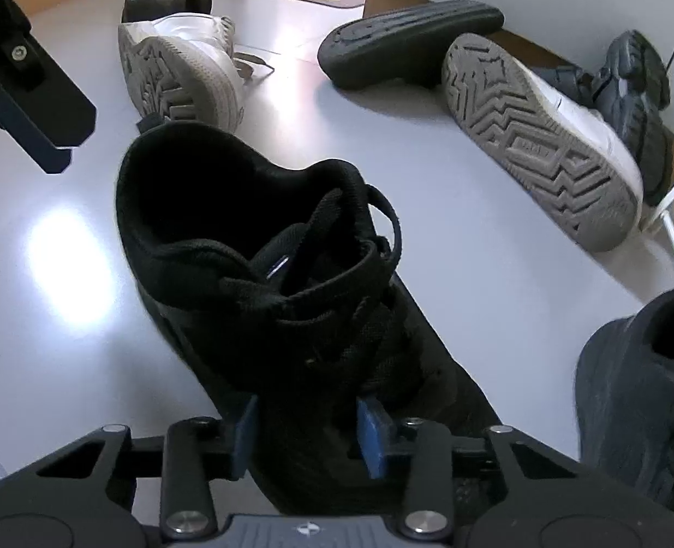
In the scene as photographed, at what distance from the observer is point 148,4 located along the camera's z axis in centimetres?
40.4

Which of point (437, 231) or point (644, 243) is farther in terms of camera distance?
point (644, 243)

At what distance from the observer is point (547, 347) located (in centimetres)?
27.1

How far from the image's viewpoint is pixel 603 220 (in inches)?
12.49

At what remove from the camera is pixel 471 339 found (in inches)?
10.45

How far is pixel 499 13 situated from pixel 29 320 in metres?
0.644

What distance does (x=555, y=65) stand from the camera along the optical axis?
49.9cm

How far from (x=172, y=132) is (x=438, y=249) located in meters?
0.216

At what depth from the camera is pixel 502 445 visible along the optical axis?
80mm

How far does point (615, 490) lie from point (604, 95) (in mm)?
539

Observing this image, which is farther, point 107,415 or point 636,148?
point 636,148

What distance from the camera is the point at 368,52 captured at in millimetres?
403

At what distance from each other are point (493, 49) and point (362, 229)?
1.186 ft

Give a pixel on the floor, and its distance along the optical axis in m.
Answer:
[13, 264], 0.244 m

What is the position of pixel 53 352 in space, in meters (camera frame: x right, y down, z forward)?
(-0.181, 0.047, 0.210)

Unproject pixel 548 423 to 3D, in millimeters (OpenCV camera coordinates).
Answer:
(145, 97, 233)

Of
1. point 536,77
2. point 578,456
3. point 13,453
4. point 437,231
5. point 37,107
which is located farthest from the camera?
point 536,77

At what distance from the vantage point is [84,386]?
20.2 cm

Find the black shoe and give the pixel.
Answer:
(281, 287)
